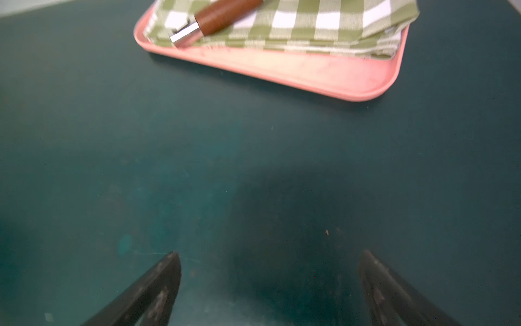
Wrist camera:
From the hand camera, give the folded green checked cloth @ column 324, row 19's vertical offset from the gripper centerline. (in m) Just the number. Use signs: + is up. 0.128
From the hand camera, give the pink tray @ column 310, row 73's vertical offset from the gripper centerline. (in m) Just the number. Positive means up. 0.078
If I'm looking through this camera, how far away is the folded green checked cloth @ column 324, row 19? (in m) Just the number. 0.209
How far does the pink tray @ column 310, row 73 sit to either side of the jaws? (in m) Just the number. Positive means right. 0.040
Check: the folded green checked cloth @ column 324, row 19 lies to the left of the end effector? Nope
How far forward of the tool tip is the pink tray @ column 310, row 73, along the tool axis? (in m) Just the number. 0.143
